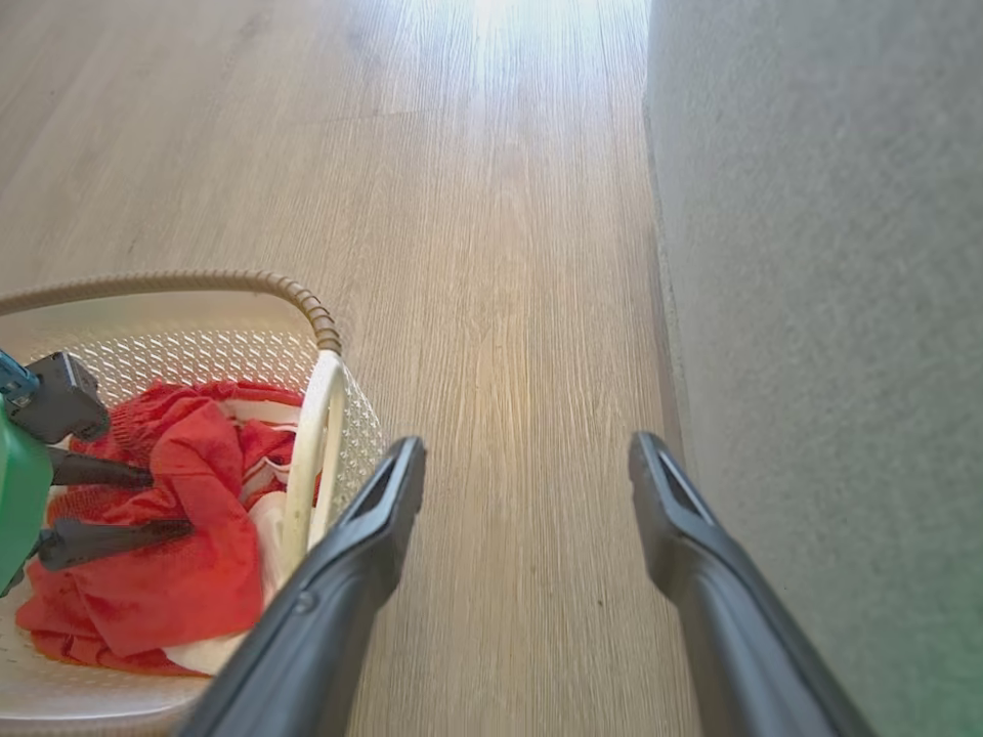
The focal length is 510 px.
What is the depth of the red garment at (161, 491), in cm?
32.2
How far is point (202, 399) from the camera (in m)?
0.333
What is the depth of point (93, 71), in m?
0.708
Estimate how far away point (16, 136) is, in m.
0.664
